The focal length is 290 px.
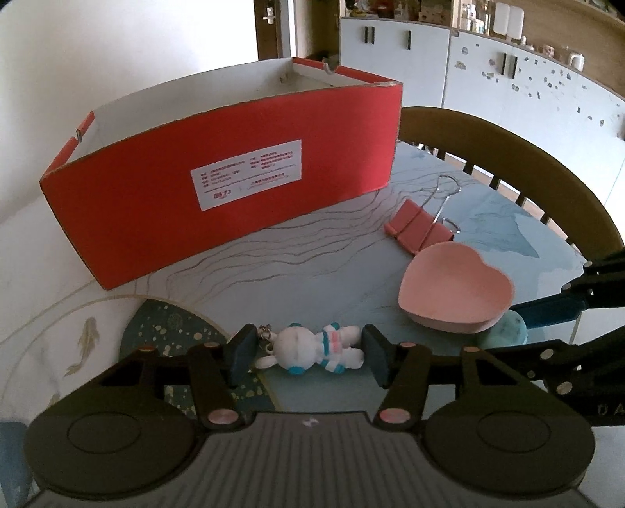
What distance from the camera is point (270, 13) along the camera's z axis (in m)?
1.945

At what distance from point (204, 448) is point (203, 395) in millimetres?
24

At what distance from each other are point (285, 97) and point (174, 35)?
97.6cm

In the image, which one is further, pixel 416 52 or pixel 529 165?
pixel 416 52

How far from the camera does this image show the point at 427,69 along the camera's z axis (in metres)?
1.439

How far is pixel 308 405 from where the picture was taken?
13.4 cm

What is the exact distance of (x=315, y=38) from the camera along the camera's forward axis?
86.62 inches

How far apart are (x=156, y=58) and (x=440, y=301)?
1092mm

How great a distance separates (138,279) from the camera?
0.194m

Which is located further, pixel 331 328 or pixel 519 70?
pixel 519 70

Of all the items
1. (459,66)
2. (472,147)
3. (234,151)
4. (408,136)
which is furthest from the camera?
(459,66)

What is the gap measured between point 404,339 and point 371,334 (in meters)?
0.043

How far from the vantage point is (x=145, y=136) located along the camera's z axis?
0.131 meters

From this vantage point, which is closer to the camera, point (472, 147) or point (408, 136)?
point (472, 147)

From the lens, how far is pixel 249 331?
130mm

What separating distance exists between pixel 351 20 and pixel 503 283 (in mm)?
2333

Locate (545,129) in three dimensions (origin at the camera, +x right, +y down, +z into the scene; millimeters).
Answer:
(1250, -688, 1052)

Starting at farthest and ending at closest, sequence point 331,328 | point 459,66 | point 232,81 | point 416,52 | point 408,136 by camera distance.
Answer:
point 416,52
point 459,66
point 408,136
point 232,81
point 331,328

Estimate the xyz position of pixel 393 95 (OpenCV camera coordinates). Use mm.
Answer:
(64, -126, 192)

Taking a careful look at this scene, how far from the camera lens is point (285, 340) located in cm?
13.4

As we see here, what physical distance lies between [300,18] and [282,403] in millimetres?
2933

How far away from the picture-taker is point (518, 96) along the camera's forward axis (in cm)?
108.2

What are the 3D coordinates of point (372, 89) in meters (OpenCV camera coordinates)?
(0.045, -0.121, 0.180)
